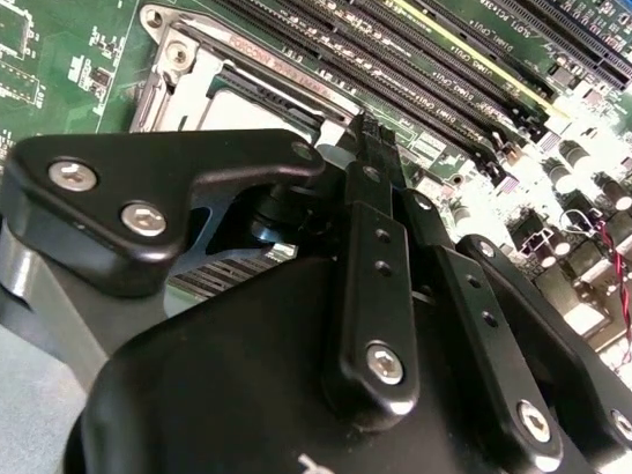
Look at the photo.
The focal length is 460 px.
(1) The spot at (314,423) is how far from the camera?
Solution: about 6.4 centimetres
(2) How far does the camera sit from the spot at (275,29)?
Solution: about 15.2 centimetres
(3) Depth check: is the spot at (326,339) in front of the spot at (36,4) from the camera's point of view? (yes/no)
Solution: yes
